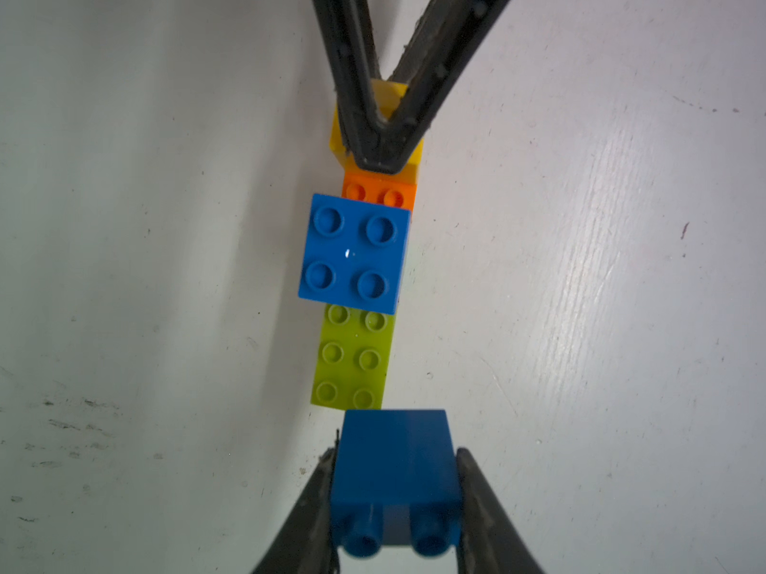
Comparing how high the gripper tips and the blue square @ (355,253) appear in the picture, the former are lower.
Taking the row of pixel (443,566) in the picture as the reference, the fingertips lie above it.
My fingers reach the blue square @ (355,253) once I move 16 mm left, 45 mm up and 45 mm forward.
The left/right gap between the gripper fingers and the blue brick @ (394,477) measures 1 mm left.
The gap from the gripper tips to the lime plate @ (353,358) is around 52 mm.
